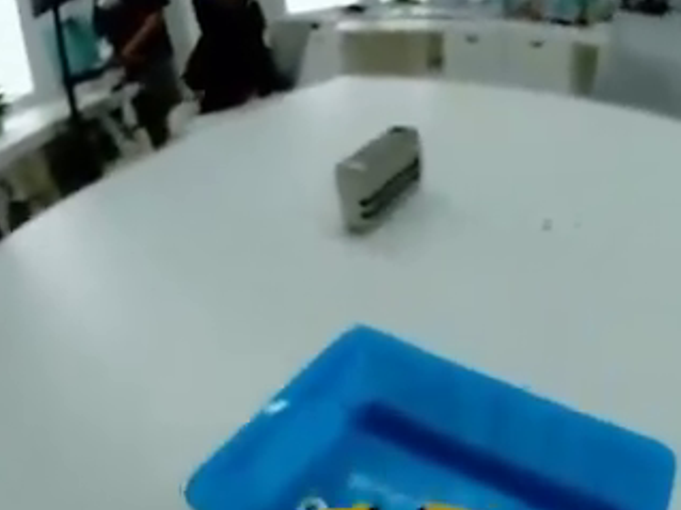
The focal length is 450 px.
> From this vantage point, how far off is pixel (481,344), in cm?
28 cm.
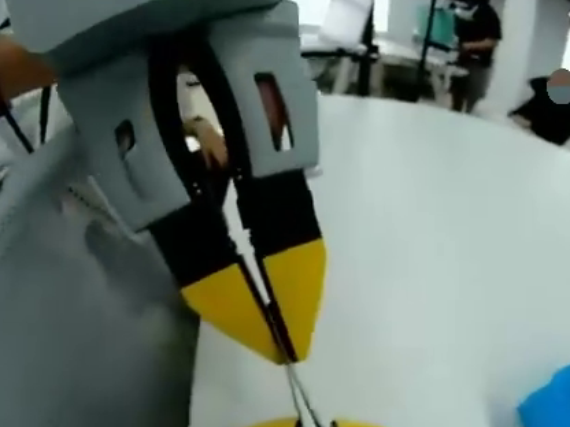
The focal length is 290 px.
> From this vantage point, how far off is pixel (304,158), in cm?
9 cm.
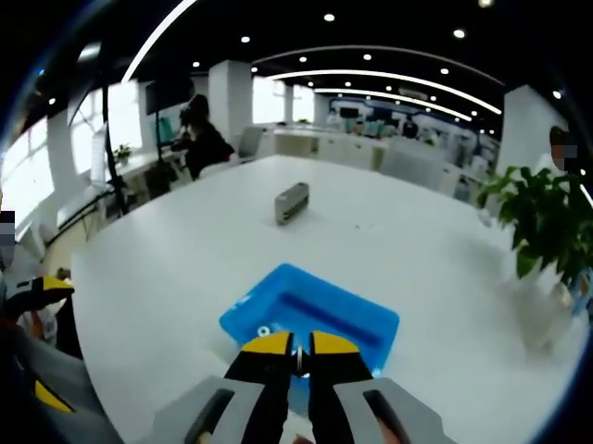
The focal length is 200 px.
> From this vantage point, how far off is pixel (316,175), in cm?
79 cm.
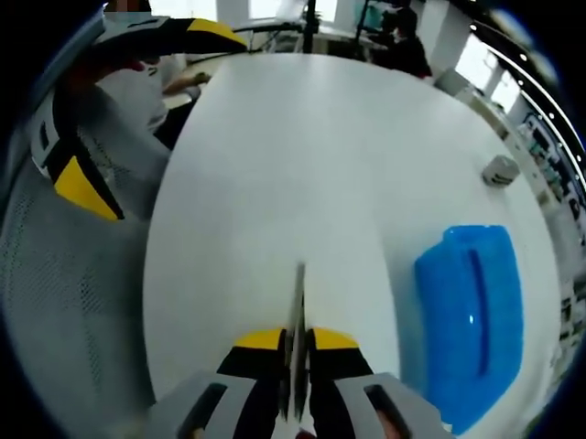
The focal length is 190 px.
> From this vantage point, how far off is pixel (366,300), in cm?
14 cm.
